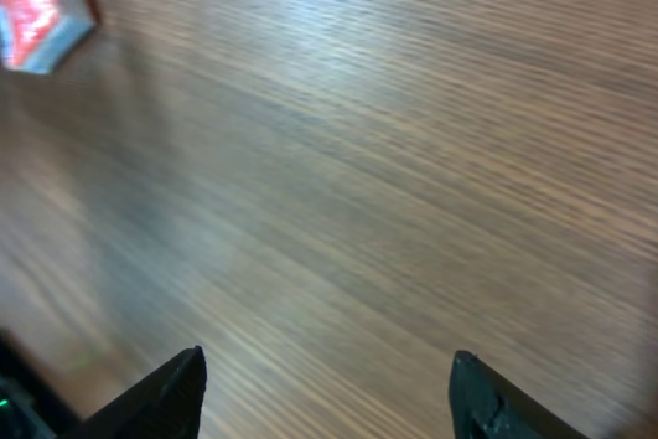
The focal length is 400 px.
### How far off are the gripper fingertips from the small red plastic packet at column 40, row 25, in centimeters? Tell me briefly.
Roughly 30 cm.

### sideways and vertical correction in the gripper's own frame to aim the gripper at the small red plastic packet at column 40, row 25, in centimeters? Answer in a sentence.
Move the gripper 19 cm to the left and 8 cm up.

